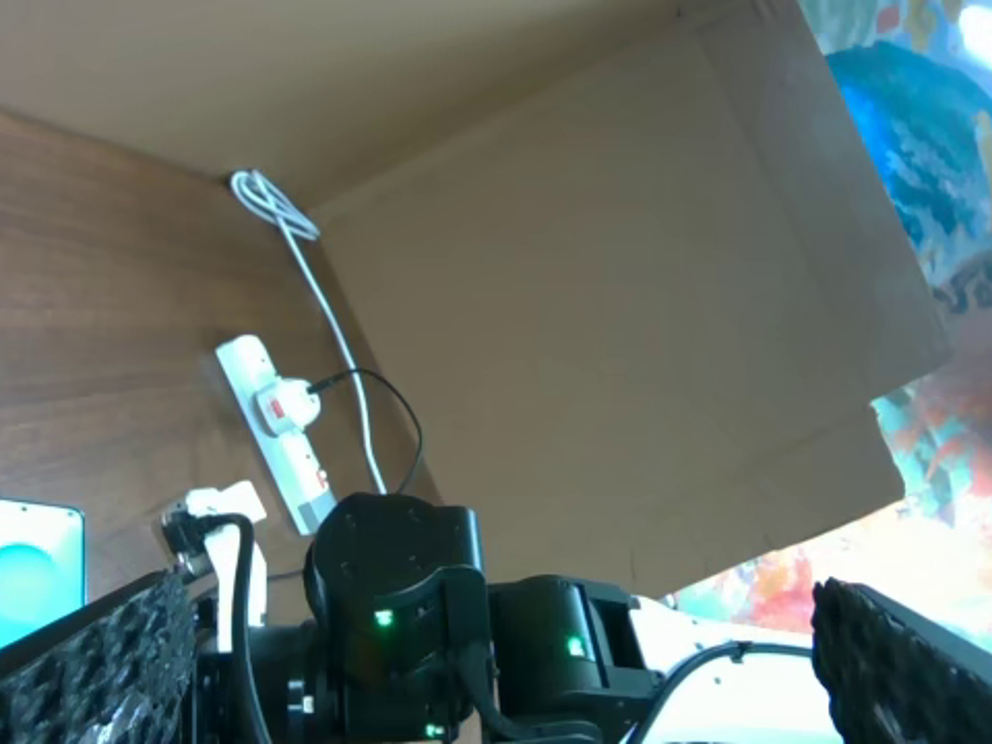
How much distance separates the camera from the phone at (x=15, y=546)? I need it in metres.
0.361 m
Does the end effector have to travel left to line up with the phone at (x=15, y=546)?
yes
